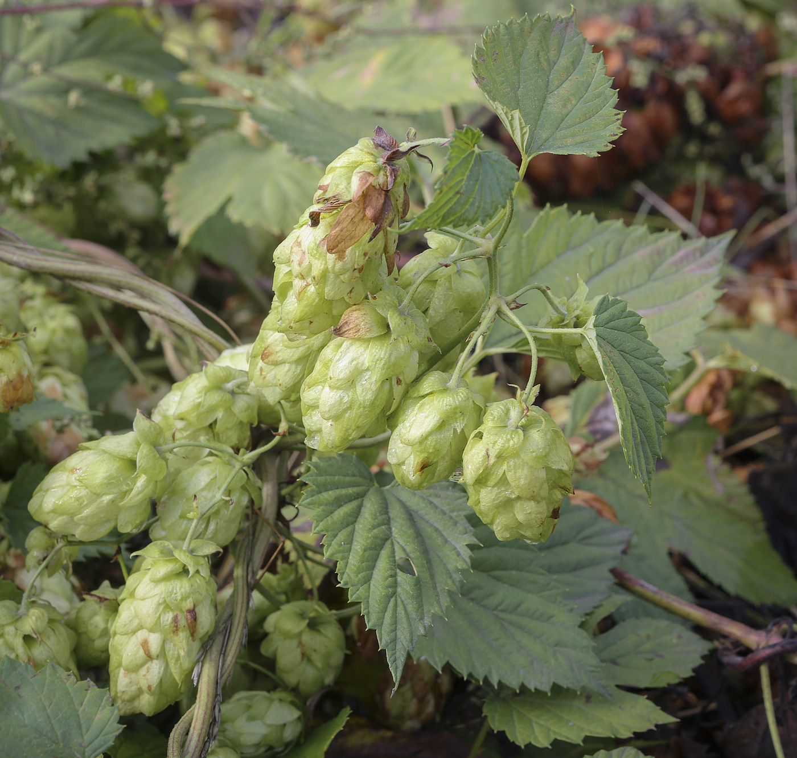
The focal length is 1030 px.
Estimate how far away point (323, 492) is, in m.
0.256
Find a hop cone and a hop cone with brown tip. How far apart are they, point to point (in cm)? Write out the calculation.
Hop cone: at (161, 627), depth: about 24.1 cm
Hop cone with brown tip: at (518, 471), depth: about 22.2 cm
Offset across the image: about 8.9 cm
Depth offset = 24.1 - 22.2 = 1.9 cm
Distance = sqrt(offset across the image^2 + depth offset^2) = sqrt(8.9^2 + 1.9^2) = 9.1 cm
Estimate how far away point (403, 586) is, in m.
0.244
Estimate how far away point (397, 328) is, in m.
0.229
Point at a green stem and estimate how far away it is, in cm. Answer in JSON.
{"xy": [531, 345], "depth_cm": 23.4}
